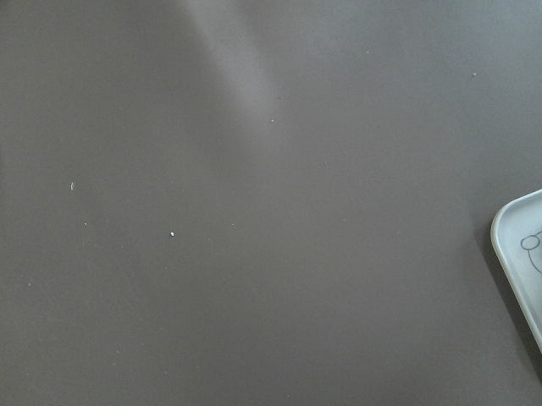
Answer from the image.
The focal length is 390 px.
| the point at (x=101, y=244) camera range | 34.5 cm |
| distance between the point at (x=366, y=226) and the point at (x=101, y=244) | 23.5 cm |
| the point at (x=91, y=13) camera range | 37.9 cm |
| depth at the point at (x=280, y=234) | 35.2 cm |
